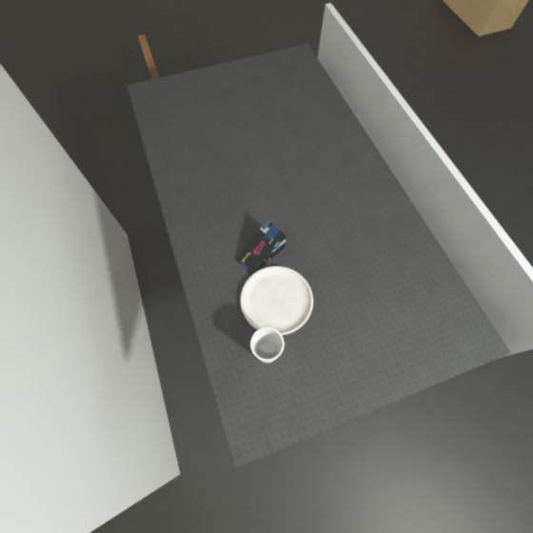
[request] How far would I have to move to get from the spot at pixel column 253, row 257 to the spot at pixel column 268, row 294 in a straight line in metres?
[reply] 0.101
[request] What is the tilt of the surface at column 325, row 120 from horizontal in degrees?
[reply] 0
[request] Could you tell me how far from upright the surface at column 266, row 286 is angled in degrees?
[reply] 90
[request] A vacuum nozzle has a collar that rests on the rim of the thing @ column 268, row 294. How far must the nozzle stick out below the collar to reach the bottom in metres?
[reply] 0.010
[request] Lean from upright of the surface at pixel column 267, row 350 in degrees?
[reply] 90
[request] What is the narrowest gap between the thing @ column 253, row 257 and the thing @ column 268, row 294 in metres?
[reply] 0.007
